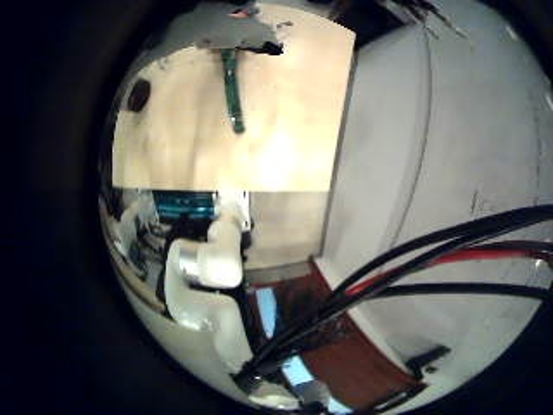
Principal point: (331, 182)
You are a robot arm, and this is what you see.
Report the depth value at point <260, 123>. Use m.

Roughly 0.351 meters.

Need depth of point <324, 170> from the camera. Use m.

Roughly 0.512 meters.

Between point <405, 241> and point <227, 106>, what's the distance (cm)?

Roughly 100.7 centimeters.

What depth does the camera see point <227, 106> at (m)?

Roughly 0.283 meters.

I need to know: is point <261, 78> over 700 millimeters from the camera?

No.

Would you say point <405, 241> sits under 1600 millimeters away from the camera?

Yes.

